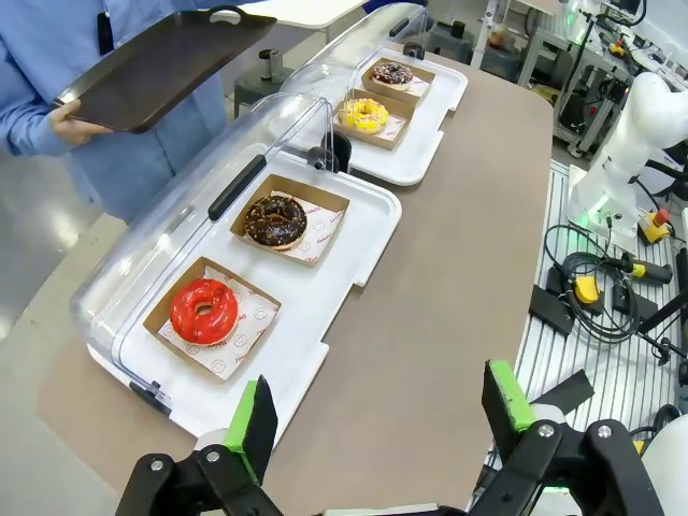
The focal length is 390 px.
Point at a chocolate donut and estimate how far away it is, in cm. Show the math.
Location: (275, 220)
Edge pixels: (248, 211), (305, 231)
Span in pixels = sqrt((305 - 248)**2 + (231 - 211)**2) = 60 px
Actual span ~ 9.0 cm
Distance = focal length * actual span / span in pixels = 390 * 9.0 / 60 = 58.5 cm
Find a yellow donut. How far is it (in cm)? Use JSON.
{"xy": [367, 115], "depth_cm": 72.1}
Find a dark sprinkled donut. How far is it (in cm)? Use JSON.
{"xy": [390, 72], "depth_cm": 80.9}
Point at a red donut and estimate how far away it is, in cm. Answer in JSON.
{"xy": [204, 312], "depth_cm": 50.1}
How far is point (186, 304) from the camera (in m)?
0.478
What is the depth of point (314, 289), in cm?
54.2
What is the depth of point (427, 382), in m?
0.489
